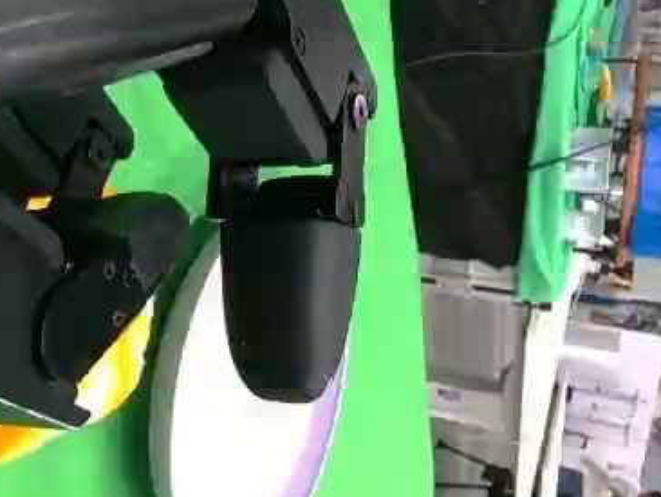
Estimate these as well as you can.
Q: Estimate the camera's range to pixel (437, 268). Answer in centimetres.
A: The camera sees pixel (437, 268) at a depth of 125.2 cm.
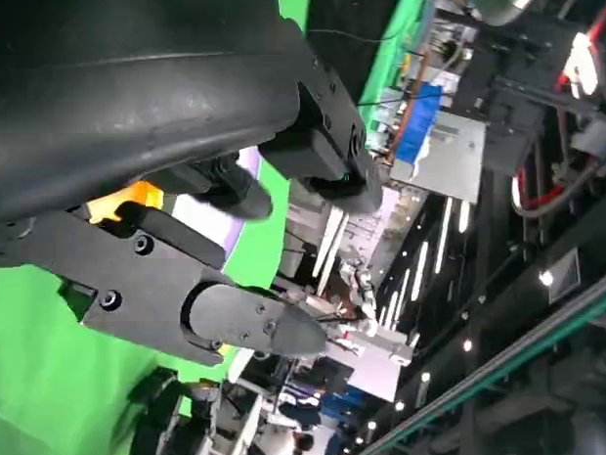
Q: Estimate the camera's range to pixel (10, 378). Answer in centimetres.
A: The camera sees pixel (10, 378) at a depth of 22.8 cm.
